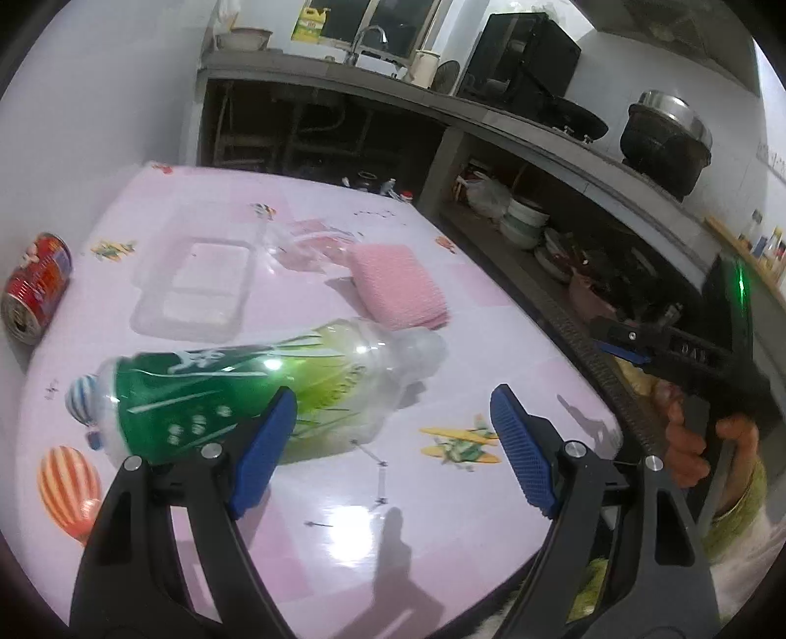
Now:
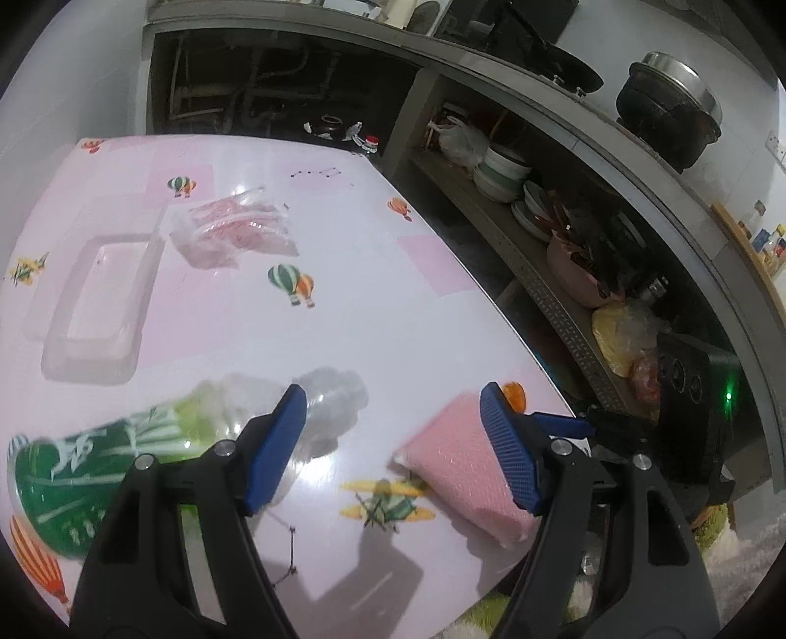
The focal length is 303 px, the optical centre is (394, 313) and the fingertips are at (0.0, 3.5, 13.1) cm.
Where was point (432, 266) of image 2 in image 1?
[475, 286]
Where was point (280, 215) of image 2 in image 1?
[356, 239]
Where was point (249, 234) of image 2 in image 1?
[334, 249]
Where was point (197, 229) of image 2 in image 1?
[295, 237]
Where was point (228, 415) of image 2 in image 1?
[365, 337]
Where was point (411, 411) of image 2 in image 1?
[472, 381]
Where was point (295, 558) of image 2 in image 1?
[386, 489]
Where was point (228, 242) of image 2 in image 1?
[319, 252]
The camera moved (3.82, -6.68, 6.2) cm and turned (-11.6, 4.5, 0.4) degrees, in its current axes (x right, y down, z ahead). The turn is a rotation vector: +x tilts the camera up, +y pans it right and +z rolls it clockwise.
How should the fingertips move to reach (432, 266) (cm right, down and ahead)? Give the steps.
Same point in image 1: (475, 286)
Lens distortion: small
Without the rotation = (475, 286) rotated by (11.6, -4.5, -0.4) degrees = (452, 223)
Parallax in y = 223 - 266 = -43 px
Pixels from centre = 223 - 313 = -90 px
Depth = (focal length × move down - pixels from centre × move ahead) / parallax = (303 × (-6.68) - (-90) × 6.2) / (-43) = (-2024.04 - (-558)) / (-43) = -1466.04 / (-43) = 34.1 cm
Right of the camera = (x - centre x) × depth / focal length = (432 - 394) × 34.1 / 303 = 4.3 cm
Down from the camera = (y - centre y) × depth / focal length = (266 - 313) × 34.1 / 303 = -5.3 cm
From the fingertips = (right, down, depth) - fingertips = (4.3, -5.3, 34.1) - (0.0, 3.5, 13.1) = (4.3, -8.8, 21.0) cm
Between the fingers? no
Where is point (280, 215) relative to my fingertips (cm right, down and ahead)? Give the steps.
Same point in image 1: (356, 239)
Lens distortion: too large to triangulate
Depth ≈ 28.6 cm
Right of the camera ≈ -11.8 cm
Down from the camera ≈ -10.1 cm
From the fingertips = (right, down, depth) - fingertips = (-11.8, -10.1, 28.6) - (0.0, 3.5, 13.1) = (-11.8, -13.6, 15.5) cm
Between the fingers? no
